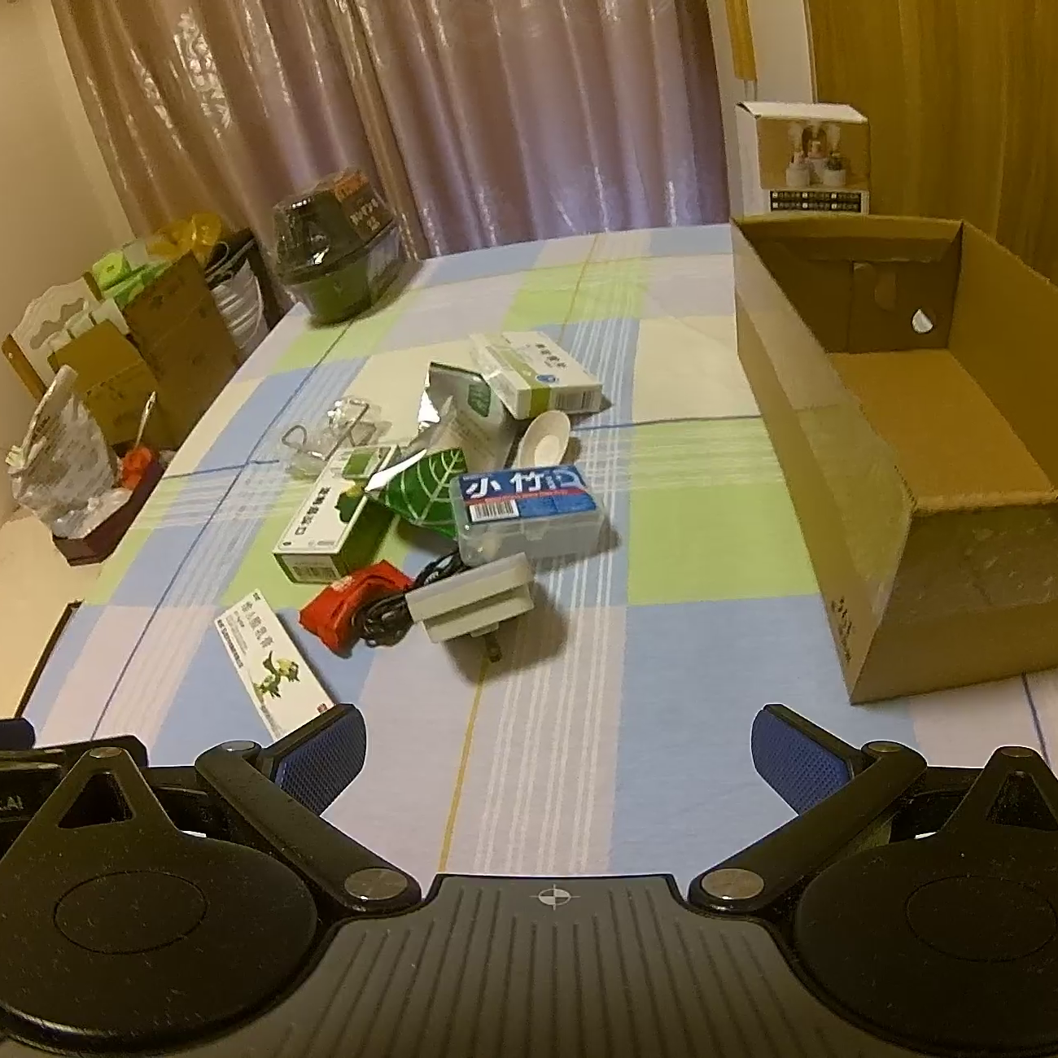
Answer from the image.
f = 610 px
What does the blue label at (528, 508) measure lengthwise in inches?
Answer: Roughly 2.9 inches.
How far apart are the open brown cardboard box at (961, 454) and the blue label at (528, 508) in real space, point to point in inches?
Answer: Somewhere around 12.2 inches.
